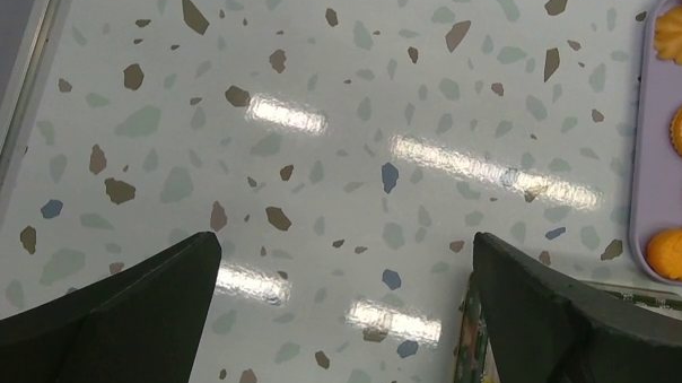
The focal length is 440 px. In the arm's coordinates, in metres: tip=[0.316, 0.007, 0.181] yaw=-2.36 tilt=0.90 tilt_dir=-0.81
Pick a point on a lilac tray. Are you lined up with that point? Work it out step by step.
Lilac tray: at (663, 175)
Spot straight below the gripper: (347, 214)
Offset right in the picture: about 0.236 m
Offset up in the picture: about 0.031 m
Picture right, in the arm's axes = (cos(yaw), sin(yaw)) = (cos(-2.36), sin(-2.36)) = (-0.710, -0.704)
Picture up, in the arm's axes = (-sin(yaw), cos(yaw)) = (0.704, -0.710)
Move = offset right * picture right + offset up * picture up = 0.236 * (-0.710, -0.704) + 0.031 * (0.704, -0.710) = (-0.146, -0.188) m
Goal = tip + move = (0.316, 0.007) + (-0.146, -0.188) = (0.170, -0.181) m
Length of the move = sqrt((-0.146)^2 + (-0.188)^2) = 0.238 m
Lined up (within 0.02 m)? 0.238 >= 0.02, so no
